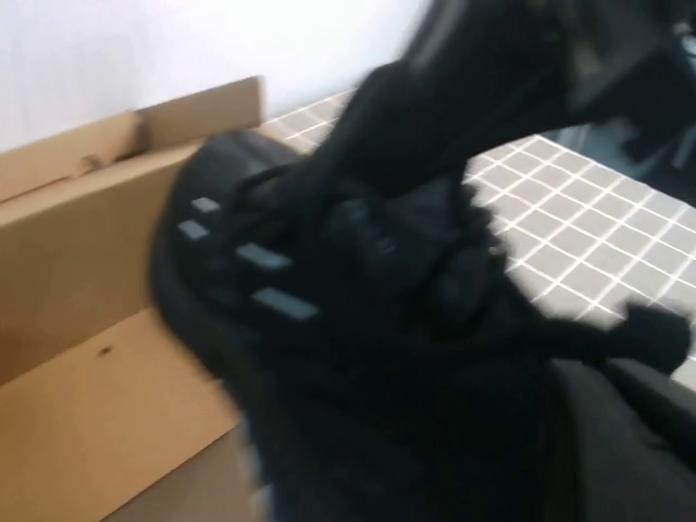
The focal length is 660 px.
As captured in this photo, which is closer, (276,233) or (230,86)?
(276,233)

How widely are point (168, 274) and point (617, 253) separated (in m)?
0.534

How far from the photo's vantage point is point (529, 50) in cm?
17.6

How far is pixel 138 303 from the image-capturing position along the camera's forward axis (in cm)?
51.5

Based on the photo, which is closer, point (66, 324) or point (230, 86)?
point (66, 324)

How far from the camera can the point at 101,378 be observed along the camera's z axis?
1.516ft

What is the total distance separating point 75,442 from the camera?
0.425 metres

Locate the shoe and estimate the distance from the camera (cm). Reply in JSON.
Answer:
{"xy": [359, 327], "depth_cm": 19.5}

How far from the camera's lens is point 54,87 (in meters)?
0.603

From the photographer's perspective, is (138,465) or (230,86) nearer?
(138,465)

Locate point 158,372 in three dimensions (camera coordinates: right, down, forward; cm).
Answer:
(-13.4, 7.0, 47.6)

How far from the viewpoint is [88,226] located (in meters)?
0.450

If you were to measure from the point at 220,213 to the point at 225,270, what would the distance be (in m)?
0.025

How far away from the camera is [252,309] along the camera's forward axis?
215 mm

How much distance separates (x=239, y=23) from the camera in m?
0.719

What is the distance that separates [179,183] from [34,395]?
0.252 meters

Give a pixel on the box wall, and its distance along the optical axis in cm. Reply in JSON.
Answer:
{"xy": [76, 315], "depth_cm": 47.0}

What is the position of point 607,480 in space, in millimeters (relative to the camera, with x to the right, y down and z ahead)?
(29, 22, 73)

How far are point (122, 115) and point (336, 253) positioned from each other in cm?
52.0
